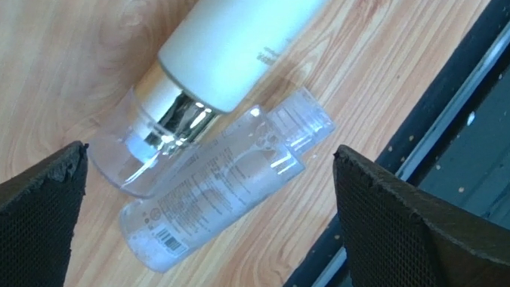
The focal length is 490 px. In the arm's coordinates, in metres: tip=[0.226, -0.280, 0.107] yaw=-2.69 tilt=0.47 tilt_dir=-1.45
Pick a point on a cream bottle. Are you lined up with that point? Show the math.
Cream bottle: at (278, 1)
Going straight down, the gripper lands at: (187, 82)
Gap right in the picture ≈ 0.037 m
Gap up in the picture ≈ 0.032 m
Picture right, in the arm's axes = (cos(yaw), sin(yaw)) = (cos(-2.69), sin(-2.69)) = (-0.900, -0.436)
Picture up, in the arm's axes = (-sin(yaw), cos(yaw)) = (0.436, -0.900)
Move = gap right × picture right + gap up × picture up = 0.037 × (-0.900, -0.436) + 0.032 × (0.436, -0.900) = (-0.019, -0.045) m
Target = tip + move = (0.226, -0.280) + (-0.019, -0.045) = (0.207, -0.325) m
Length of the move = √((-0.019)² + (-0.045)²) = 0.049 m
Lined up (within 0.02 m)? 0.049 ≥ 0.02, so no
